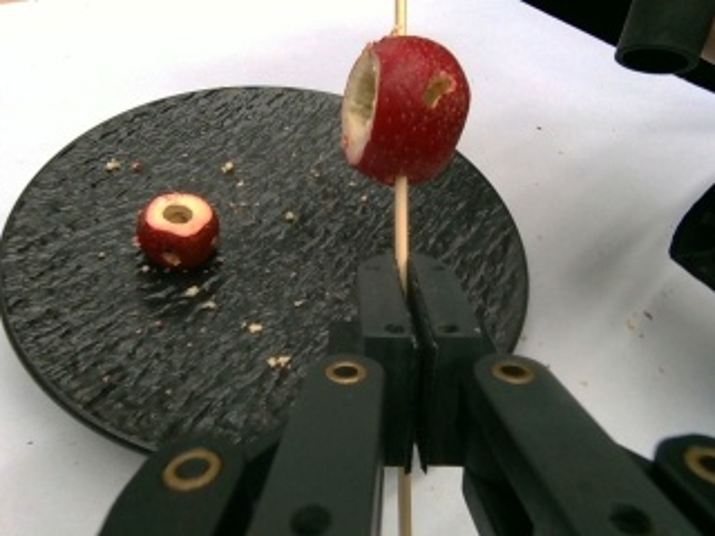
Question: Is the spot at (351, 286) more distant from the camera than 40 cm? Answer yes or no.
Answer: no

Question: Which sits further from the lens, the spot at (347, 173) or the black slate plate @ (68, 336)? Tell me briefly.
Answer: The spot at (347, 173) is further.

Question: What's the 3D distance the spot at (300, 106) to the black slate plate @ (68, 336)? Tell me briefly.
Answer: Close to 16.9 cm.

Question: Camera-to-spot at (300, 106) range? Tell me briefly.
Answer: Roughly 26.7 cm from the viewpoint.

